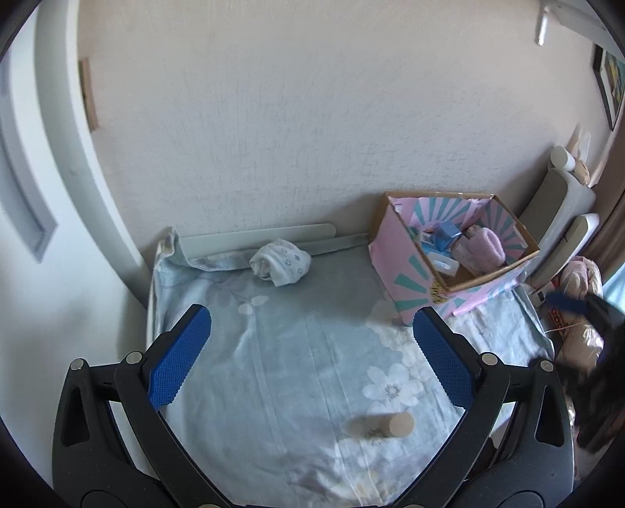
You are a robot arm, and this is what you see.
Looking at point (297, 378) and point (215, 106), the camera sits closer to point (215, 106).
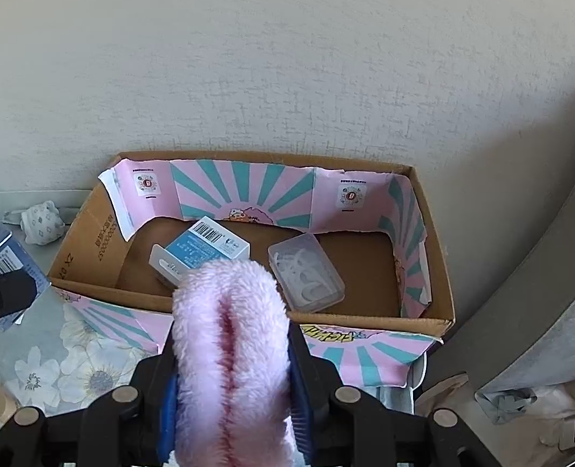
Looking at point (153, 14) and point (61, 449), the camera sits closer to point (61, 449).
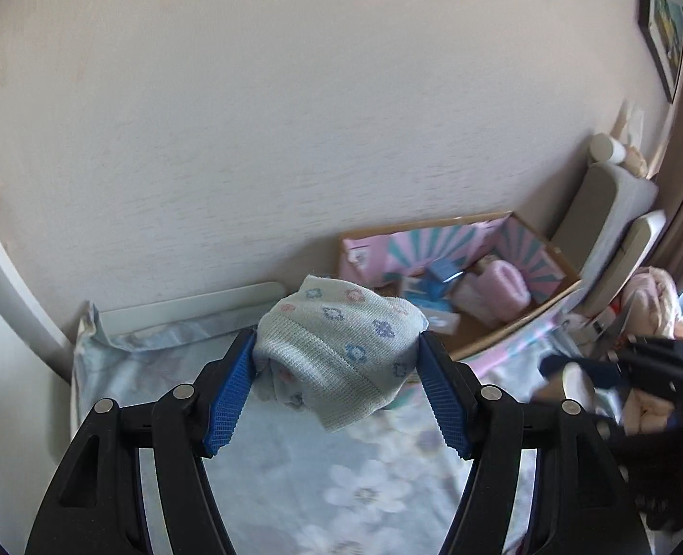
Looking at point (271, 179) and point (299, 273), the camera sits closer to point (271, 179).
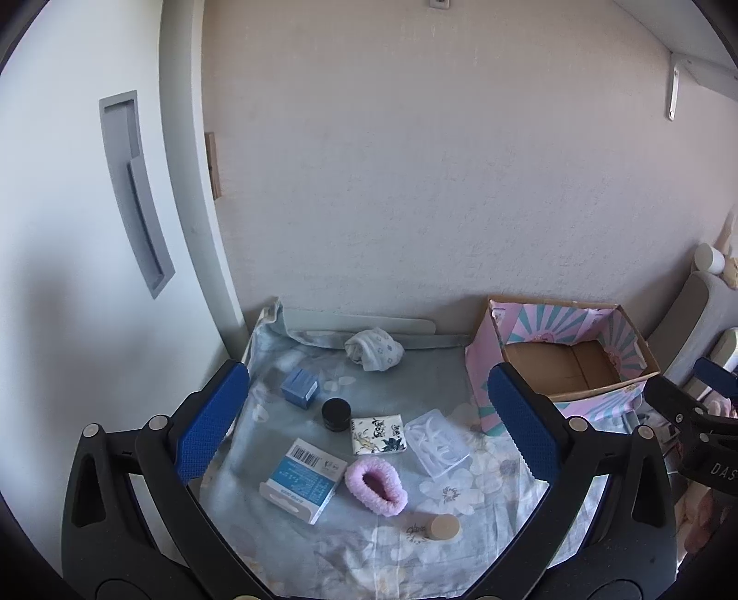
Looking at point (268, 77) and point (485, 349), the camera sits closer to point (268, 77).
